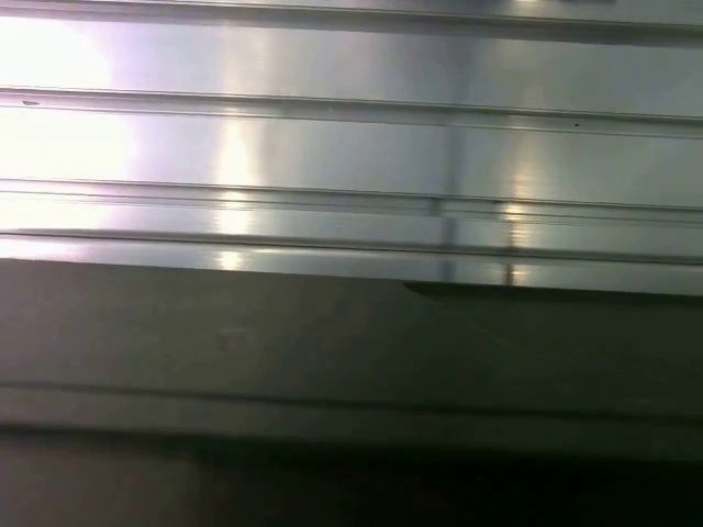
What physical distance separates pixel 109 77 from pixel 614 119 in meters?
0.233

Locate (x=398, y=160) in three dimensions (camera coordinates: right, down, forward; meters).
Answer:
(0.022, -0.052, 0.207)

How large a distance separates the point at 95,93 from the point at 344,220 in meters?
0.127

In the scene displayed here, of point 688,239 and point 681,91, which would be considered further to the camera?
point 688,239

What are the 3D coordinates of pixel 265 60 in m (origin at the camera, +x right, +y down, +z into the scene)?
(-0.039, -0.093, 0.194)

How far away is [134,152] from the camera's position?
0.202 metres

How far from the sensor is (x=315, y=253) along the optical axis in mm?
210

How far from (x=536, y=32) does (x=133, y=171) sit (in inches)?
7.74

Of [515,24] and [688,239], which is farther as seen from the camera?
[688,239]

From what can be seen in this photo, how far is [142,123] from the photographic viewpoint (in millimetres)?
199

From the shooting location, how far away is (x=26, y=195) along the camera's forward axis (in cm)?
21.1

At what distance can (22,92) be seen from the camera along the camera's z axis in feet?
0.642

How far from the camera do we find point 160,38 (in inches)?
7.53

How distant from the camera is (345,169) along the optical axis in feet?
0.676

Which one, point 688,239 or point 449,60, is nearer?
point 449,60

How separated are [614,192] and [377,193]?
121 millimetres

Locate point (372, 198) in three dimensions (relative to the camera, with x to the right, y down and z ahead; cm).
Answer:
(1.1, -3.5, 21.4)

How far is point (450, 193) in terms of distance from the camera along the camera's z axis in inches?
8.48

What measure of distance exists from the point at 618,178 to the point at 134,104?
236 mm

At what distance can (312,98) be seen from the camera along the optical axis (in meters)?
0.195

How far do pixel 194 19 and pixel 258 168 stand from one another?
70 mm
